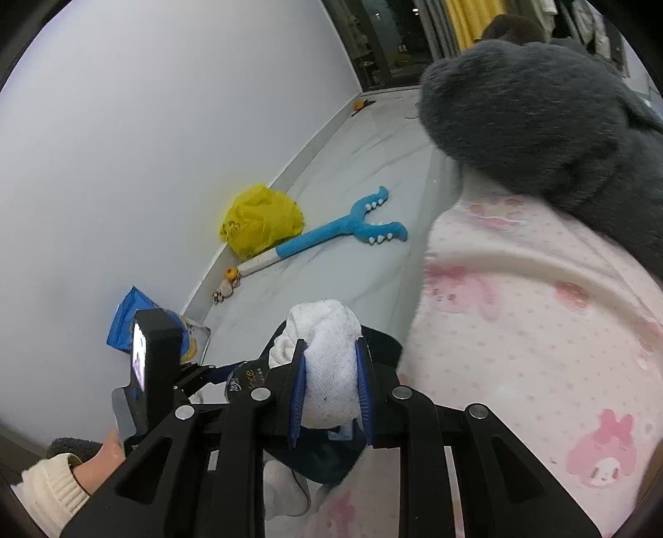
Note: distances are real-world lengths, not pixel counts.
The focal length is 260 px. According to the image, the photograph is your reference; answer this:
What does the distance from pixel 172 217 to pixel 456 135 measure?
90.7 centimetres

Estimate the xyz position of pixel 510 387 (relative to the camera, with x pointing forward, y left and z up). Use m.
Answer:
(0.104, -0.098, -0.059)

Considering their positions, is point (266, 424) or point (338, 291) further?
point (338, 291)

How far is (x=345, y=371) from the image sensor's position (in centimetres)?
10.5

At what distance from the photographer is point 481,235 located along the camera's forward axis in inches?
5.98

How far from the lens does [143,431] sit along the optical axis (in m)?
0.121

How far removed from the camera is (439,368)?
5.50 inches

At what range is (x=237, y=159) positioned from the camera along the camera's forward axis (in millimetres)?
958

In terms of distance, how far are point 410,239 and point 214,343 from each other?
0.760 meters

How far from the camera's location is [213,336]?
2.808 feet

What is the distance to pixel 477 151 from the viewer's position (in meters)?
0.164

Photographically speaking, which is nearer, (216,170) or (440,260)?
(440,260)

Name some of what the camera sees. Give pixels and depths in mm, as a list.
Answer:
- tissue pack (245,379): 259 mm

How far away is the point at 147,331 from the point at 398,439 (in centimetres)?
16.6

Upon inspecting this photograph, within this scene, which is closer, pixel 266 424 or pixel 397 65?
pixel 266 424

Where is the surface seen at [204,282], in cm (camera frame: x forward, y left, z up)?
(91.2, 49.5, -1.1)

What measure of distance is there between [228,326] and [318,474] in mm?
705

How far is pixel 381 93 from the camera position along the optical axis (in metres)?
1.680
